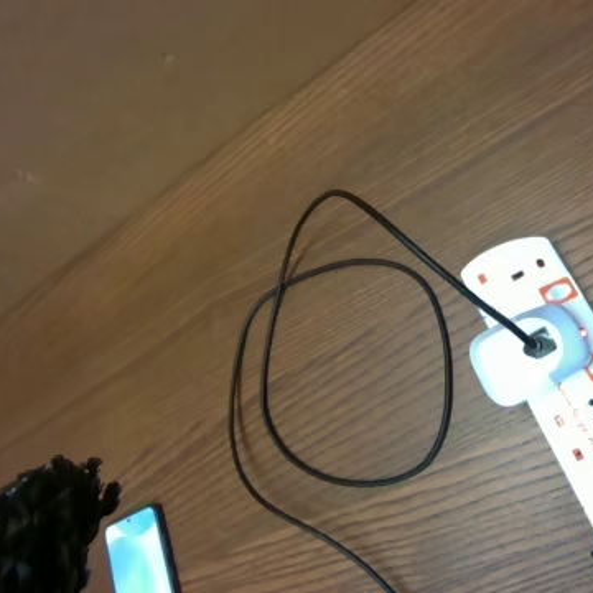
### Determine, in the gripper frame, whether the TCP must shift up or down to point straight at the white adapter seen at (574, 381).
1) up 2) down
2) down

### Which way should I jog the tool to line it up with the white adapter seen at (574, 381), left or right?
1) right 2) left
1) right

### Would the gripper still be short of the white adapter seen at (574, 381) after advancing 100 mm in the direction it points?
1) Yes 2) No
1) Yes

